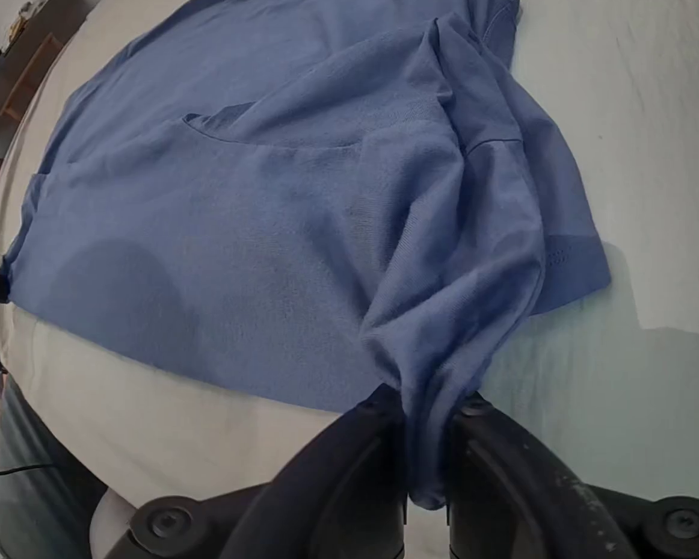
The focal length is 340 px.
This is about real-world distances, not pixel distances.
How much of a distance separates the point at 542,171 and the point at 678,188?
6.5cm

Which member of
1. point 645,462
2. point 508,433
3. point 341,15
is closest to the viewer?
point 508,433

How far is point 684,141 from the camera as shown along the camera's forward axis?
0.094m

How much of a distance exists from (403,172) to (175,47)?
0.352m

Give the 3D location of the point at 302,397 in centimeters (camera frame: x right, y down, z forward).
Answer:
(-2.6, 6.2, 17.6)

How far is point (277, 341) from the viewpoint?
18.5 centimetres

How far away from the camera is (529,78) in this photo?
0.132 m

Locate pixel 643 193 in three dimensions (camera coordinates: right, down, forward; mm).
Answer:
(121, -34, 102)

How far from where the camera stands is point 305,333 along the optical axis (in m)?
0.177

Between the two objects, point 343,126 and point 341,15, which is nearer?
point 343,126

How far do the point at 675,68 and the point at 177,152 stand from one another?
1.141 feet

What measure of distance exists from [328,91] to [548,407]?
7.74 inches

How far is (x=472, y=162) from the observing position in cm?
13.3

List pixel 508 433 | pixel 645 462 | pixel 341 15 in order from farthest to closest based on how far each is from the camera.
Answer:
pixel 341 15 > pixel 645 462 > pixel 508 433

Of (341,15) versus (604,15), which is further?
(341,15)

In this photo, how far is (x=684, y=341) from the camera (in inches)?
3.41

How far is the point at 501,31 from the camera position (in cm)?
14.5

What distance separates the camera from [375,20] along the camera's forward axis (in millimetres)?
188

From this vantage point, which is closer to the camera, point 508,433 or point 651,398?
point 508,433

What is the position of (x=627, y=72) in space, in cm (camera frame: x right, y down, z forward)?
(13.6, -10.5, 11.0)

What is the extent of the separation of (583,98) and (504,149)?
54 mm

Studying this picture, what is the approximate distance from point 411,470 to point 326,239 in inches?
4.51

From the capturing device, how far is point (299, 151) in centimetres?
18.5
